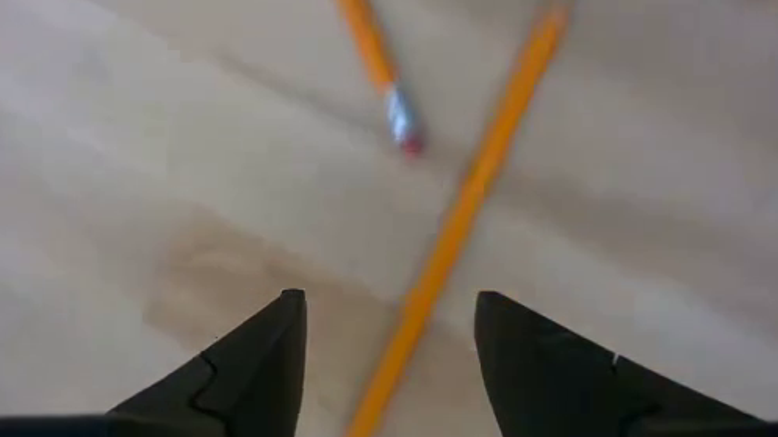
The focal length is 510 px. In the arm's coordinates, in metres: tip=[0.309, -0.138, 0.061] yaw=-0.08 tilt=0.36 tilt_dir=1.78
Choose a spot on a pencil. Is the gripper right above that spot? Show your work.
Pencil: at (445, 248)
Where the gripper would land: (397, 281)
Offset right in the image: about 0.015 m
Offset up in the image: about 0.010 m
Image right, in the arm's axes = (cos(yaw), sin(yaw)) = (cos(-0.08), sin(-0.08)) = (0.997, -0.080)
Image up, in the arm's axes = (-sin(yaw), cos(yaw)) = (0.080, 0.997)
Move = offset right * image right + offset up * image up = 0.015 * (0.997, -0.080) + 0.010 * (0.080, 0.997) = (0.016, 0.009) m
Target = tip + move = (0.309, -0.138) + (0.016, 0.009) = (0.325, -0.129) m
Length of the move = sqrt(0.016^2 + 0.009^2) = 0.018 m
Lined up (within 0.02 m)? 0.018 < 0.02, so yes
